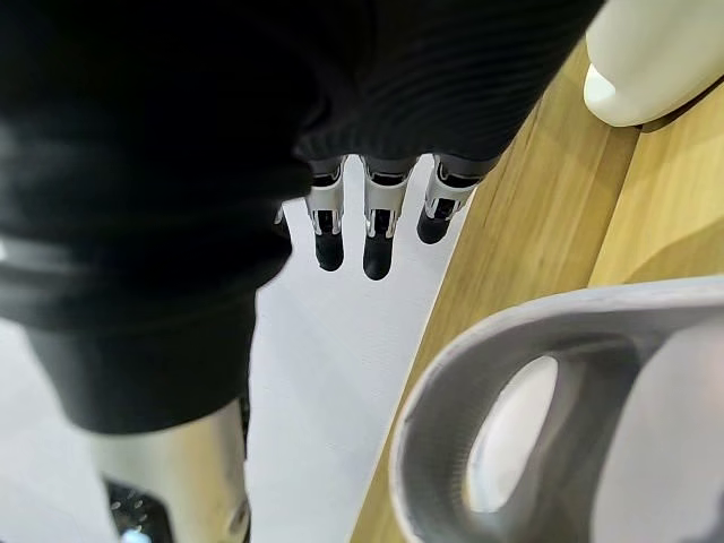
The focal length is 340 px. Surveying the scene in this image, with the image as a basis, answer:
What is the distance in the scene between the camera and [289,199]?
0.056 m

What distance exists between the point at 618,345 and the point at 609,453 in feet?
0.105

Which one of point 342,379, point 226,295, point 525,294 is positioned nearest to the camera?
point 226,295

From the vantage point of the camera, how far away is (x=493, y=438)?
0.538ft

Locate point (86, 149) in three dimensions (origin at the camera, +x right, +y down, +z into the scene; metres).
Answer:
(-0.029, -0.015, 0.037)

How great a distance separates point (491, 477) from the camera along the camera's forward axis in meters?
0.171

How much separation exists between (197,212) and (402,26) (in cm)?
3.7

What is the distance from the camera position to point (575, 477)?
5.24 inches

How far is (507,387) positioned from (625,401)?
4.4cm

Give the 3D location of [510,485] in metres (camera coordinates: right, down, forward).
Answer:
(0.076, 0.095, 0.162)

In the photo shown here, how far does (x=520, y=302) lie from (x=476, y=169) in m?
0.145

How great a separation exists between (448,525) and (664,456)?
0.287ft

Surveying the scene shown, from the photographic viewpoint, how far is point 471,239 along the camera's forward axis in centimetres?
23.4

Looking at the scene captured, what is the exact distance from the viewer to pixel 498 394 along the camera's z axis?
0.130 metres

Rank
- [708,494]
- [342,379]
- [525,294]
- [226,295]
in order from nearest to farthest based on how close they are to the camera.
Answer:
1. [226,295]
2. [708,494]
3. [525,294]
4. [342,379]

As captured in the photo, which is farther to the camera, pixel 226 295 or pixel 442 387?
pixel 442 387

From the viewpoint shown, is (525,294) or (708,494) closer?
(708,494)

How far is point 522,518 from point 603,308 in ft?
0.402

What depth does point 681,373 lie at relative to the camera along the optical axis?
10.3 centimetres

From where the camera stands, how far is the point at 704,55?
0.133 m

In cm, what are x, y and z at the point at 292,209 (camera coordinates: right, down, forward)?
(-5.4, -7.1, 31.5)

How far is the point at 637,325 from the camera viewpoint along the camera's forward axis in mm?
82

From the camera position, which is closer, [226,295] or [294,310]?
[226,295]
